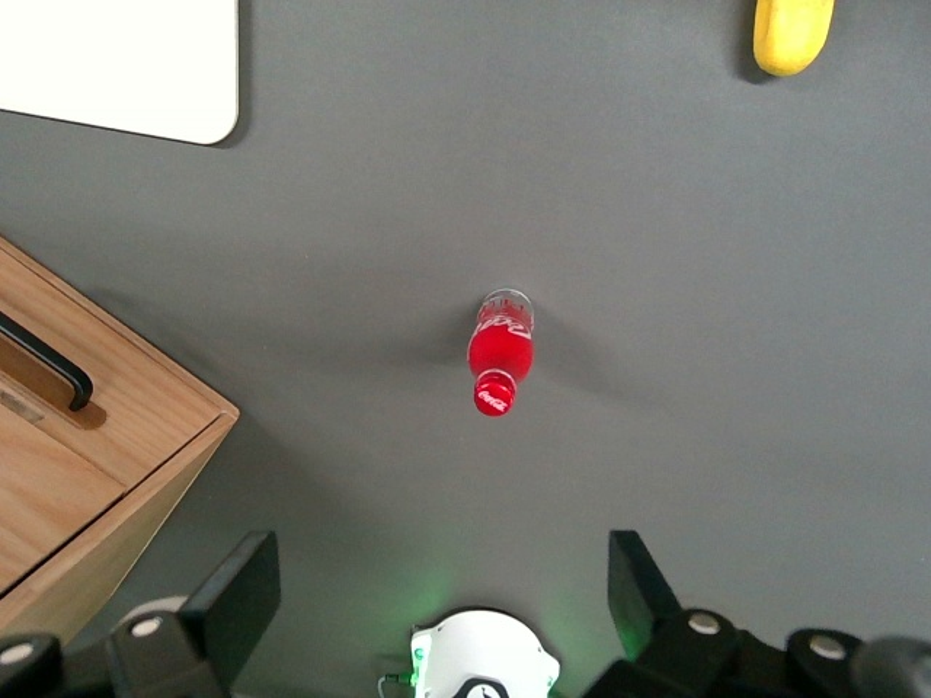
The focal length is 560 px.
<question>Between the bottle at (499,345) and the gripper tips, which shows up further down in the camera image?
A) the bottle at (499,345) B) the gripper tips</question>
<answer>B)</answer>
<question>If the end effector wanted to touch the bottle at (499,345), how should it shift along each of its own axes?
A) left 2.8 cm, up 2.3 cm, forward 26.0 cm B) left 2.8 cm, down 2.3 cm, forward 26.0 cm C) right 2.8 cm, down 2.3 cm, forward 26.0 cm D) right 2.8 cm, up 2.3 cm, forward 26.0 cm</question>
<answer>D)</answer>
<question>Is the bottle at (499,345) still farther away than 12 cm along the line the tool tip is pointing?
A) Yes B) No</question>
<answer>A)</answer>
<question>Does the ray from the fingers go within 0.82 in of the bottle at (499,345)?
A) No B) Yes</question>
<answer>A)</answer>
